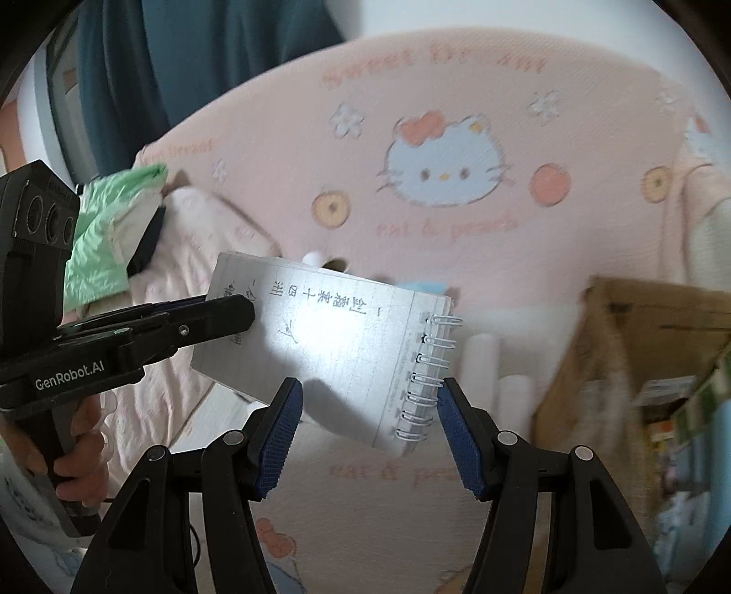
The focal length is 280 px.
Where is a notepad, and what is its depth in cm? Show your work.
Pixel: (337, 347)
Edge pixels: (305, 412), (344, 273)
Size in pixels = √((344 - 305)² + (412 - 273)²) = 144 px
Actual size ≈ 7.0 cm
Distance = focal length × actual size / size in pixels = 280 × 7.0 / 144 = 13.6 cm
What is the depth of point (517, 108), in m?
0.28
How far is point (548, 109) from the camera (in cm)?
25.5
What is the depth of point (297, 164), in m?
0.44
